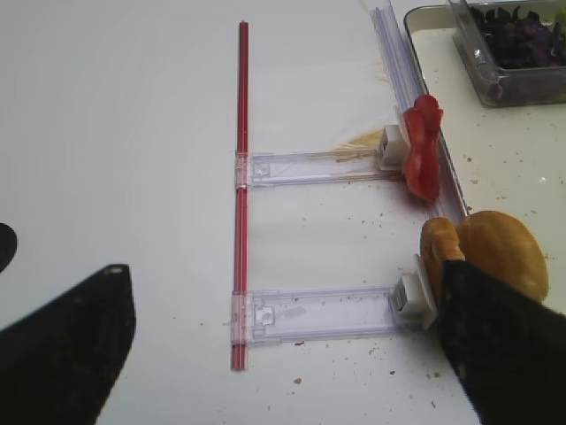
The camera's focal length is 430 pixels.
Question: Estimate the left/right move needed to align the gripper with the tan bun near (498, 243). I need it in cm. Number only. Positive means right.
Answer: +13.1

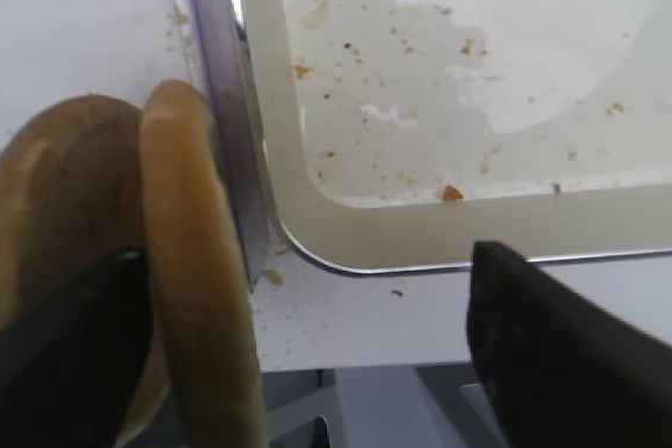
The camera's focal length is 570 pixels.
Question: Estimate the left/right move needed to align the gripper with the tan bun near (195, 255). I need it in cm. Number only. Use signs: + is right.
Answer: -2.0

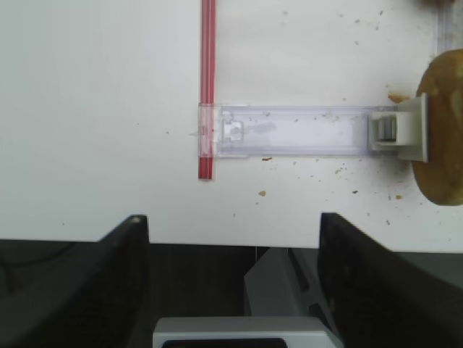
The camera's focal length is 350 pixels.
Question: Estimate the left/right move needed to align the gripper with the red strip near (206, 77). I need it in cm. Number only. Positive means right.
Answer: -1.8

